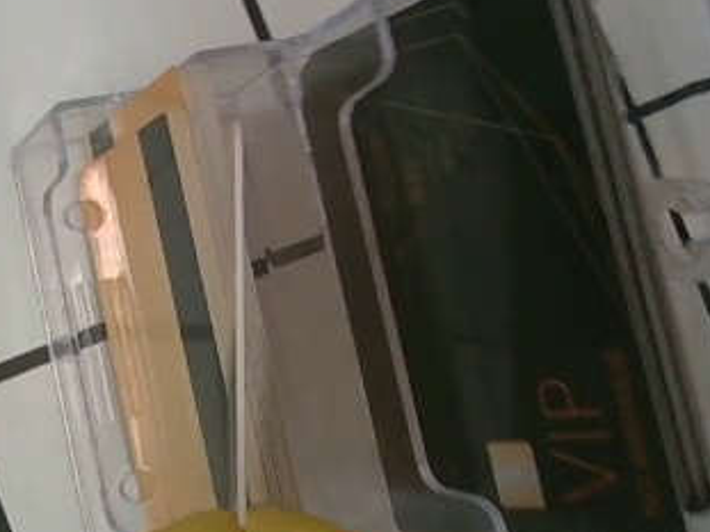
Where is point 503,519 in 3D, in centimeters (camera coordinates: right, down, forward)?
(2.3, 4.1, 15.1)

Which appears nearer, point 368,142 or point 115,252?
point 368,142

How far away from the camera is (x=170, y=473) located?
0.586ft

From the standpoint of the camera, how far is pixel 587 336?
5.51 inches

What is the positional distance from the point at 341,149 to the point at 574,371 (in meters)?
0.055

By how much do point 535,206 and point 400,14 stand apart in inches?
1.57

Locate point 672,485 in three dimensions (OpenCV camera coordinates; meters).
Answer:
(0.044, 0.031, 0.136)

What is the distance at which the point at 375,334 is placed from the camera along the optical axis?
16.4 cm

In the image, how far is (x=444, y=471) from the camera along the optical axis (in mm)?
159

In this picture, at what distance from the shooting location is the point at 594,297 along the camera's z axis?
13.9cm

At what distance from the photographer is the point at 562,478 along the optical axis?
145 mm

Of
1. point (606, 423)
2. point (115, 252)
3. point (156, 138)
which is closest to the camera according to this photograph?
point (606, 423)

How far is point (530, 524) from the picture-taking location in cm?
15.1

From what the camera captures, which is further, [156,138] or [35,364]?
[35,364]

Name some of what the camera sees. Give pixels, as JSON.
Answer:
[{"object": "clear tray", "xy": [55, 163]}]

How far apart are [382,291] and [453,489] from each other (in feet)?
0.116

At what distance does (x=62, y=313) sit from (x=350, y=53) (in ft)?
0.284

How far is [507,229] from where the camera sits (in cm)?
14.5
